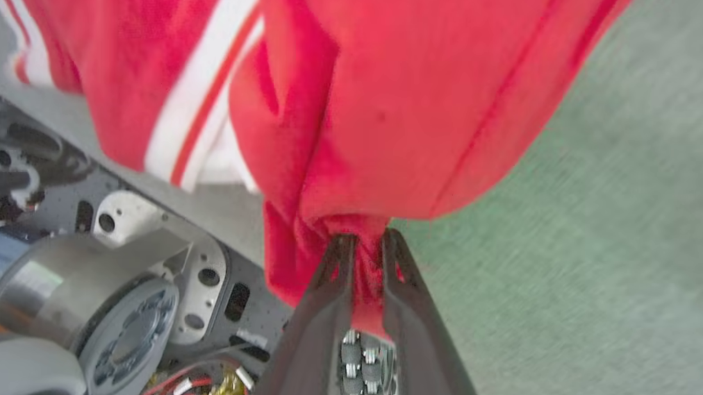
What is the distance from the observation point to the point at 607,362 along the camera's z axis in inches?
4.82

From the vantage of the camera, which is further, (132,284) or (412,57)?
(132,284)

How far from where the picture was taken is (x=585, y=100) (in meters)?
0.089

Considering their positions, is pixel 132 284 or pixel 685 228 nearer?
pixel 685 228

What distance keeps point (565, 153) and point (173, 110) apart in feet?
0.392

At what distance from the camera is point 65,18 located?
105 mm

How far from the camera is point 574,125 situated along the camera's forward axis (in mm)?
92

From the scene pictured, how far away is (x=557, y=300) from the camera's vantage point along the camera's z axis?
0.116 meters

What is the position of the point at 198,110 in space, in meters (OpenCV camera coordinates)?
(-0.048, -0.028, 0.109)

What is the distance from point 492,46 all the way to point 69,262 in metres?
0.322

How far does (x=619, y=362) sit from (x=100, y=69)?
20.0 cm

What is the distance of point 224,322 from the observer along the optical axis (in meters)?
0.361

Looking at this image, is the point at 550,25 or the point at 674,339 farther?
the point at 674,339

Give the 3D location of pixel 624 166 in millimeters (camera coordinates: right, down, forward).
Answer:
(76, -8, 93)

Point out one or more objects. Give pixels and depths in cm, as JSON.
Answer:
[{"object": "garment", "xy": [405, 66], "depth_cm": 8.4}]

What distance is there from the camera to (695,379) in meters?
0.117

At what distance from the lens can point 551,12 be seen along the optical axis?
0.073 m

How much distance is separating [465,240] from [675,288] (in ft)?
0.219
